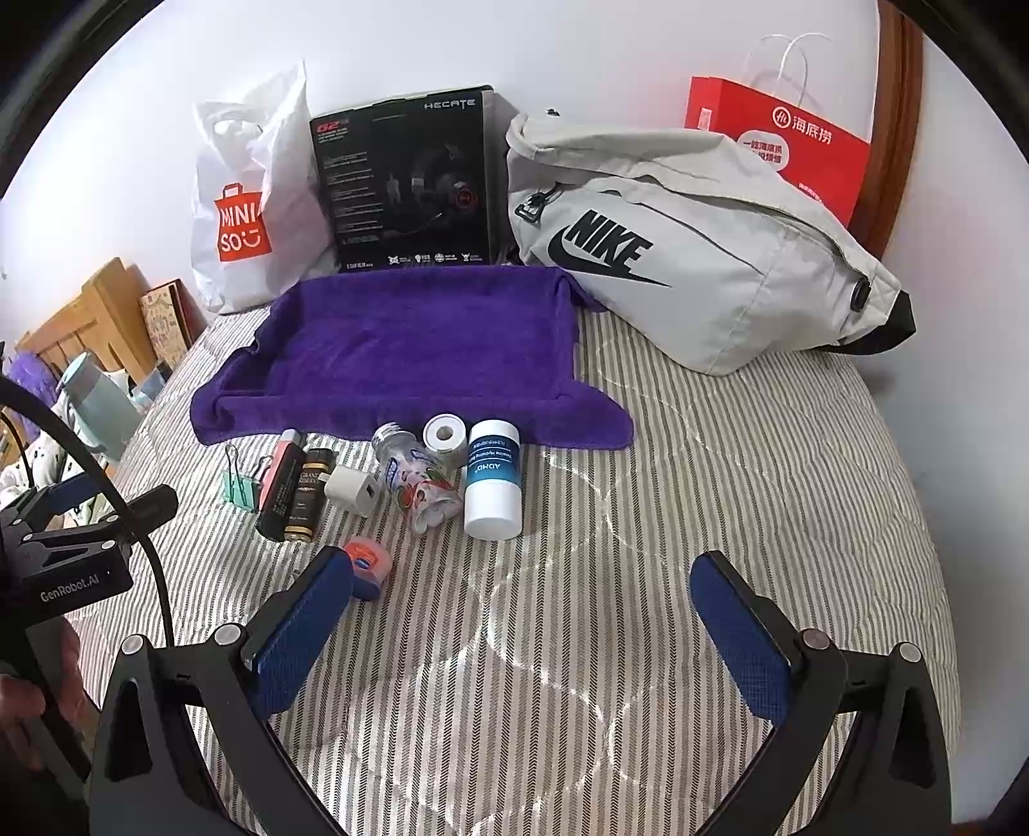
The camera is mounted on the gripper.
Input: Width across the blue label at pixel (491, 454), please.
A. 0.020 meters
B. 0.033 meters
Output: B
Input: Is the blue label at pixel (491, 454) or is the white Miniso plastic bag at pixel (258, 222) the farther one from the camera?
A. the white Miniso plastic bag
B. the blue label
Output: A
